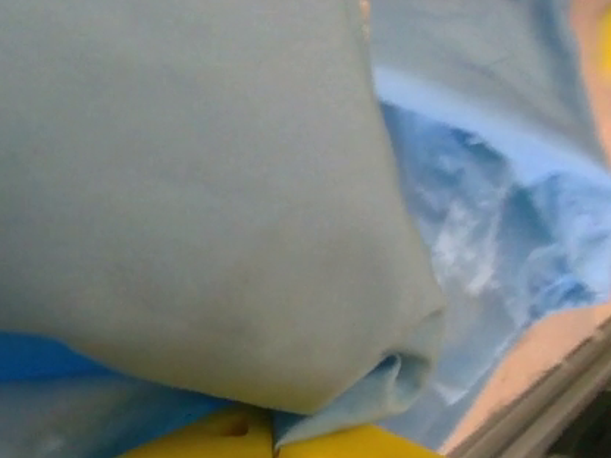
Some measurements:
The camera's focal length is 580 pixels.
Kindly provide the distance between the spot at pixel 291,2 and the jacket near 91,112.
27mm

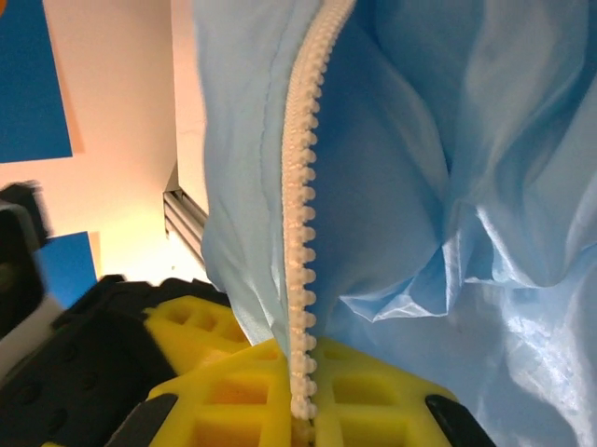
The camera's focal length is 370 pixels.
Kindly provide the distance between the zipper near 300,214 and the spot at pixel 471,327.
155mm

